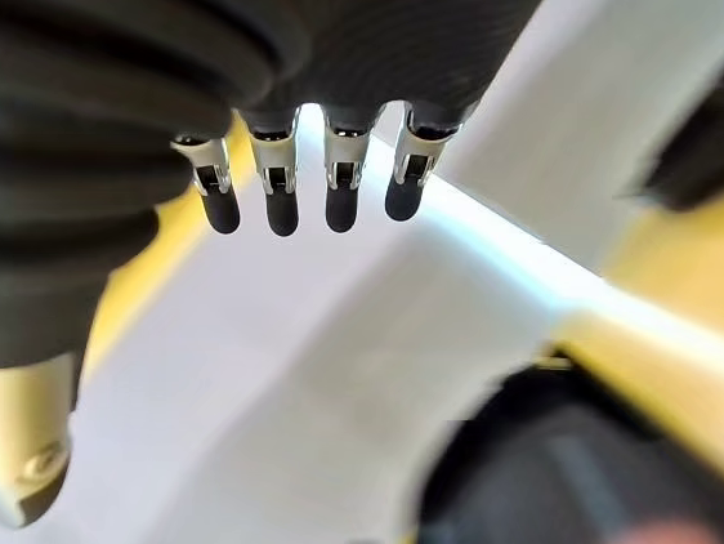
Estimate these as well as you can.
If I'm looking through this camera, how far away is the surface at (309, 48) in mm? Digits only.
Answer: 68
For this image, determine the depth of the surface at (49, 231). I need it in mm. Digits only.
Answer: 60
depth check: the surface at (233, 533) beyond the surface at (660, 319)?
Answer: yes
What's the camera's distance to the surface at (66, 83) in mm? Digits only.
Answer: 42
Give me the depth of the surface at (701, 534). I need it in mm. Digits only.
Answer: 133
Taking depth into account, what's the distance between the surface at (49, 231) and the surface at (701, 534) in mm? Digits only.
Answer: 194
